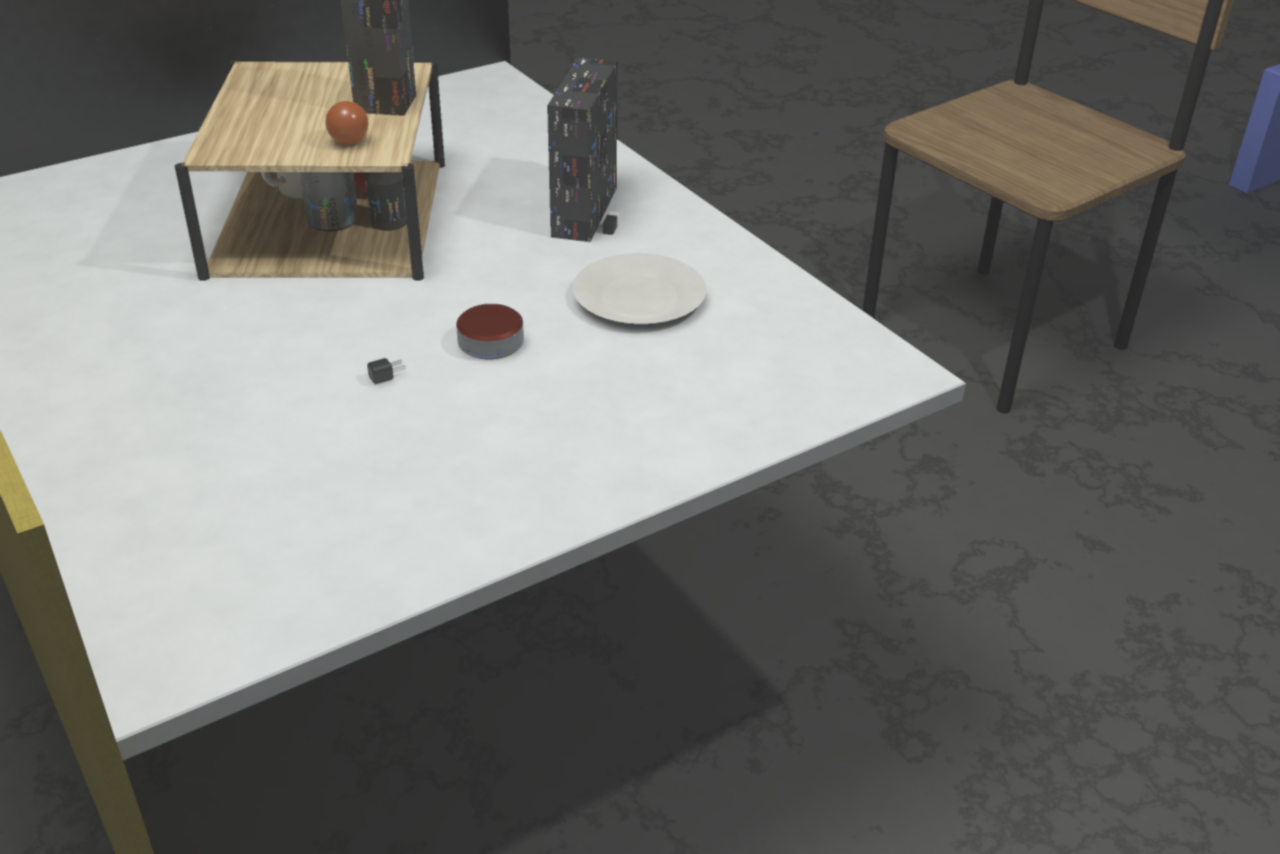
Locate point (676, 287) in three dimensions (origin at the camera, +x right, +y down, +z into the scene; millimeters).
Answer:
(50, -190, 1848)

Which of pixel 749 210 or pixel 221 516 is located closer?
pixel 221 516

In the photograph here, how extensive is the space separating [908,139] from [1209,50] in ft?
1.830

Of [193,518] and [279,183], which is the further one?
[279,183]

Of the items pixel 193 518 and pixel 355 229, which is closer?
pixel 193 518

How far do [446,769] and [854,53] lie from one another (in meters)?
2.882

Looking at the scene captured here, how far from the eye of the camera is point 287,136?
1.827 metres

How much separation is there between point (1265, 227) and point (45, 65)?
2743mm

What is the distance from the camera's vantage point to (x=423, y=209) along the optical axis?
2004 mm

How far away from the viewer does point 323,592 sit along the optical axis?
4.523 ft

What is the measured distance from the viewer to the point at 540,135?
7.310 feet

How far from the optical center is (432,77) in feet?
6.687

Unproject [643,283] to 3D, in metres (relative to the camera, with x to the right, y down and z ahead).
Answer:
(0.005, -0.196, 1.857)

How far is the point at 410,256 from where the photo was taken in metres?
1.841

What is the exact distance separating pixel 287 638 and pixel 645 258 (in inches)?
31.37

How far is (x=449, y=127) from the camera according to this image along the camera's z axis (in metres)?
2.246

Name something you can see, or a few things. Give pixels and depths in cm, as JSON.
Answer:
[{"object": "plate", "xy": [639, 288], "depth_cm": 184.7}, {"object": "can", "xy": [490, 331], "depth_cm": 170.1}]

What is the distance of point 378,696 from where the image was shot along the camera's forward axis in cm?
209.0
